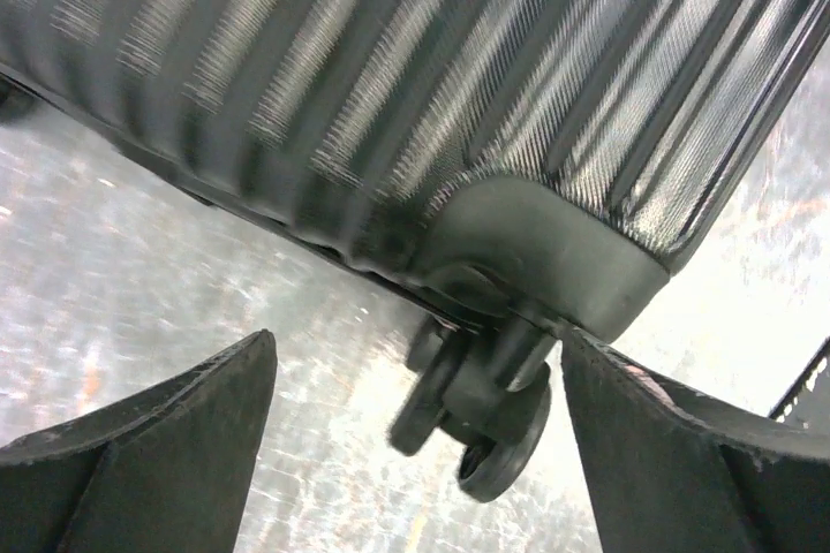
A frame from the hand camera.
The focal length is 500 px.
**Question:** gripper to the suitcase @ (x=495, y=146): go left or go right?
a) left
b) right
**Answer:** b

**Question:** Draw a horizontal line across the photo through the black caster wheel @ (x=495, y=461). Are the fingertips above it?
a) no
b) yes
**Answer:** b

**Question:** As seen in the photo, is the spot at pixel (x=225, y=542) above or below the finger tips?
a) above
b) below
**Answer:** b

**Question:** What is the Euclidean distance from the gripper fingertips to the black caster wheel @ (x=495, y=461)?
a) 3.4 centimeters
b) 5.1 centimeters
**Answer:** b

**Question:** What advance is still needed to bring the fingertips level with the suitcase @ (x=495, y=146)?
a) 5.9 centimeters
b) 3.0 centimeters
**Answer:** b

